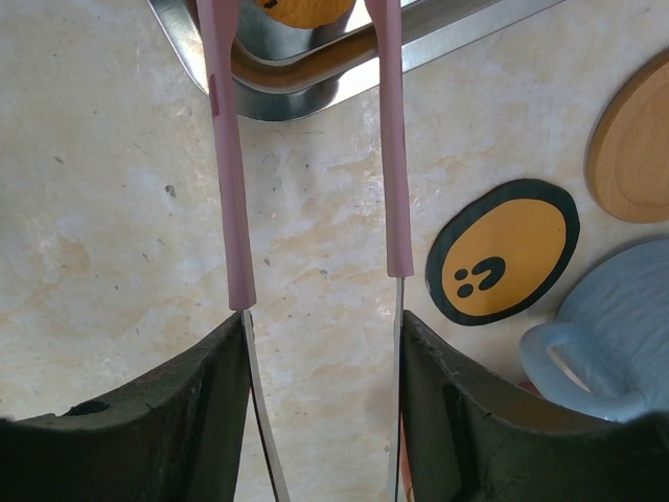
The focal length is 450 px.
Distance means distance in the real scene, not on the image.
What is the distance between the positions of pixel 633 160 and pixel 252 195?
0.607ft

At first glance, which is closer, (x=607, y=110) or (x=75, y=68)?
(x=75, y=68)

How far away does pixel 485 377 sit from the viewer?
0.299 feet

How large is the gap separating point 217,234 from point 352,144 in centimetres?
7.5

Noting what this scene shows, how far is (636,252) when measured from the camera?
0.817ft

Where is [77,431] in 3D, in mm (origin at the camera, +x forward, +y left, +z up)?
(43, 25, -17)

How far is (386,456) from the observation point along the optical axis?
0.327m

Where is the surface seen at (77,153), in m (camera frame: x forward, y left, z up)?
(0.182, 0.104, 0.040)

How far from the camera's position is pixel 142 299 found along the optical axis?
0.736 ft

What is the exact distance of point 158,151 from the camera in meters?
0.187

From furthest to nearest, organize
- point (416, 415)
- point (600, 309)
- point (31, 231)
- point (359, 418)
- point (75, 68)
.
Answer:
point (359, 418) > point (600, 309) > point (31, 231) > point (75, 68) > point (416, 415)

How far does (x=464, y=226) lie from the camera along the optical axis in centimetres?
22.8

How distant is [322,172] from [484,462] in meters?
0.157

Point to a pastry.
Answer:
[306, 9]

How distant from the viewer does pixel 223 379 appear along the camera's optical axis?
9.9 centimetres

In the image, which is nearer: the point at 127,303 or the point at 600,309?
the point at 127,303

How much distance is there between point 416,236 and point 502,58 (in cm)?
8.9

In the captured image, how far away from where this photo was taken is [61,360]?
0.774 feet
